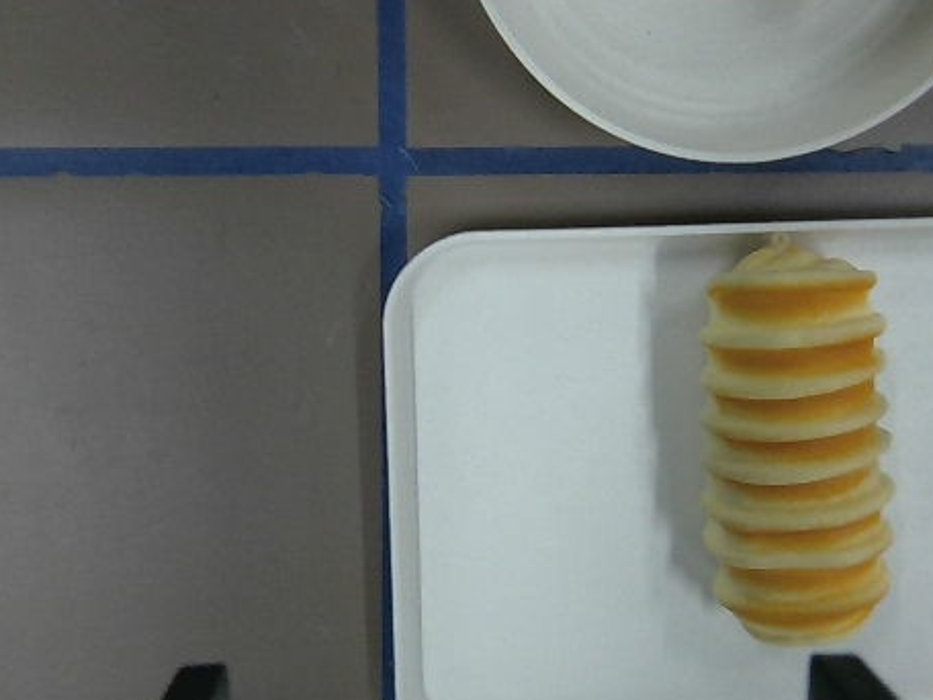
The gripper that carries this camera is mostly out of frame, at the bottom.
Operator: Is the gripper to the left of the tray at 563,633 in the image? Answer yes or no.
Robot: yes
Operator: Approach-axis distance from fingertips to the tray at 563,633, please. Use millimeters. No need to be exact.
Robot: 220 millimetres
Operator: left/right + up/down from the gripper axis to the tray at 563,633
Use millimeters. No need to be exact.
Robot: right by 37 millimetres; down by 88 millimetres
